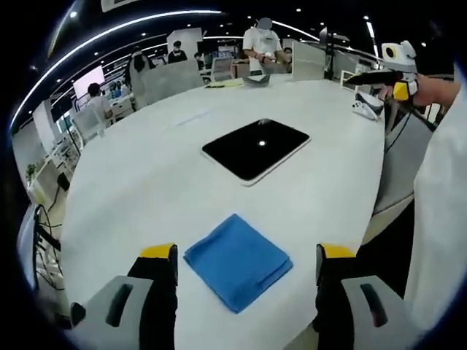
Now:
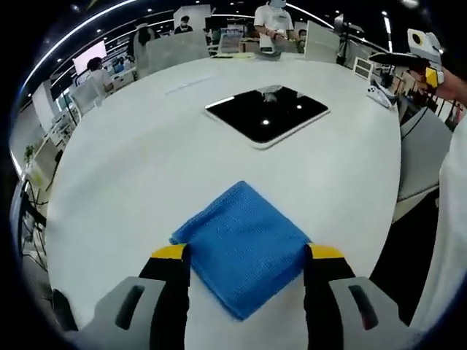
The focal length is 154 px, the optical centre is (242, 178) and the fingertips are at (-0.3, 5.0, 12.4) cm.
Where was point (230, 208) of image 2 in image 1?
[225, 236]
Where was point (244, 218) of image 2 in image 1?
[235, 241]
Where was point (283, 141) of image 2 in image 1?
[268, 176]
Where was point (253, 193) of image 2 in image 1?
[244, 224]
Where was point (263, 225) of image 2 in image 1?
[250, 246]
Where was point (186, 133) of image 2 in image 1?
[186, 172]
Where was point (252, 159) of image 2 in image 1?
[242, 195]
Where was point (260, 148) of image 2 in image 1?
[248, 185]
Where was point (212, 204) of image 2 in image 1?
[211, 233]
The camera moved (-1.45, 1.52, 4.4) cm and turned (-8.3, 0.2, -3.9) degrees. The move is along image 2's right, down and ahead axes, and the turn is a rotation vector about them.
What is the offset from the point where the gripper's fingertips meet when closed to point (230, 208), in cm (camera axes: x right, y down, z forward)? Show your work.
In image 1: (225, 236)
Lens distortion: small
Without the rotation = (225, 236) rotated by (8.3, -0.2, 3.9) degrees = (222, 210)
Parallax in x = 222 - 230 = -8 px, too small to triangulate
Depth ≈ 14.0 cm
Right of the camera = (x - centre x) * depth / focal length = (230 - 242) * 14.0 / 154 = -1.1 cm
Down from the camera = (y - centre y) * depth / focal length = (208 - 178) * 14.0 / 154 = 2.7 cm
Offset = (right, down, depth) - fingertips = (-1.1, 2.7, 14.0) - (-0.3, 5.0, 12.4) = (-0.8, -2.3, 1.6) cm
Is that point where the fingertips would close? no
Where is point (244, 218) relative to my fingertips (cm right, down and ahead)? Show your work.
In image 1: (235, 241)
Lens distortion: small
Without the rotation = (235, 241) rotated by (8.3, -0.2, 3.9) degrees = (231, 216)
Parallax in x = 231 - 244 = -13 px
Pixels from centre = 231 - 242 = -11 px
Depth = (focal length * move right - pixels from centre * move ahead) / parallax = (154 * (-1.45) - (-11) * 4.4) / (-13) = (-223.3 - (-48.4)) / (-13) = -174.9 / (-13) = 13.5 cm
Right of the camera = (x - centre x) * depth / focal length = (244 - 242) * 13.5 / 154 = 0.2 cm
Down from the camera = (y - centre y) * depth / focal length = (218 - 178) * 13.5 / 154 = 3.5 cm
Offset = (right, down, depth) - fingertips = (0.2, 3.5, 13.5) - (-0.3, 5.0, 12.4) = (0.5, -1.5, 1.1) cm
Is that point where the fingertips would close? maybe
